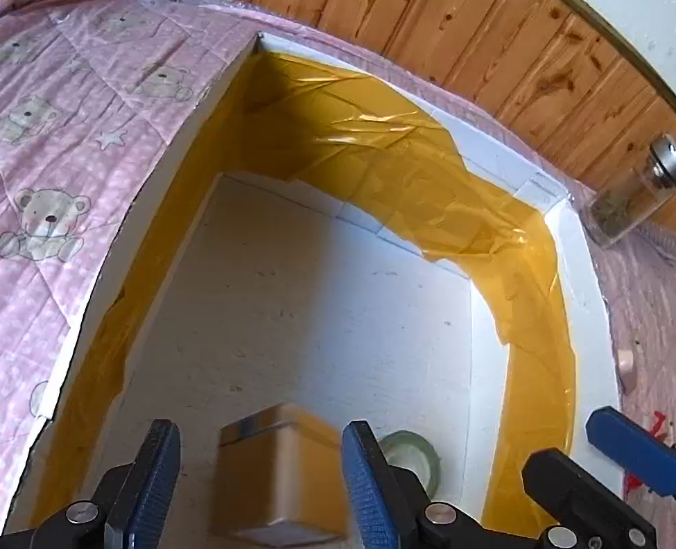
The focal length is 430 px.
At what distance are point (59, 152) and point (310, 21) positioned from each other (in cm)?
37.3

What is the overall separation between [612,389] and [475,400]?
0.406 feet

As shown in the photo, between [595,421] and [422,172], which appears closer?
[595,421]

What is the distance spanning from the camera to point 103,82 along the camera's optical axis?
309 mm

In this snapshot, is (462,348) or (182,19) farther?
(182,19)

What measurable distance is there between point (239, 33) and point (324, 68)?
278 millimetres

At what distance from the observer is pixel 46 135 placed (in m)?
0.257

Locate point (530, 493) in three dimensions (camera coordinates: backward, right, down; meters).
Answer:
(-0.121, 0.069, 0.070)

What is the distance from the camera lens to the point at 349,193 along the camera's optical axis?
0.296 m

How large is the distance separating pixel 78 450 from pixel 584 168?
2.369ft

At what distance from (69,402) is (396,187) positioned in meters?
0.238

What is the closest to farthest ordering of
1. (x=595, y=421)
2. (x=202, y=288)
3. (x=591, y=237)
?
(x=595, y=421)
(x=202, y=288)
(x=591, y=237)

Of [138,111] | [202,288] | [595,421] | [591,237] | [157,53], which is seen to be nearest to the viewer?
[595,421]

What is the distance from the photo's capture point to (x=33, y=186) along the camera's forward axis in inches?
9.09

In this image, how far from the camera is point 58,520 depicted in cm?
6.0

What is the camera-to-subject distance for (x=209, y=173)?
9.64 inches

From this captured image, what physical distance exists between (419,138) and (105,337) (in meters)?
0.205

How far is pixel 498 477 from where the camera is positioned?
22.3cm

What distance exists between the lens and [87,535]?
5.9 centimetres

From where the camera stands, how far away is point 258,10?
46.7cm

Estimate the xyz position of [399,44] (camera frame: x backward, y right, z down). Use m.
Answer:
(-0.501, 0.092, -0.300)

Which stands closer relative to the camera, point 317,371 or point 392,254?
point 317,371

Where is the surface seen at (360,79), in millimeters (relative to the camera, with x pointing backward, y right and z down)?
(-223, 17, -109)
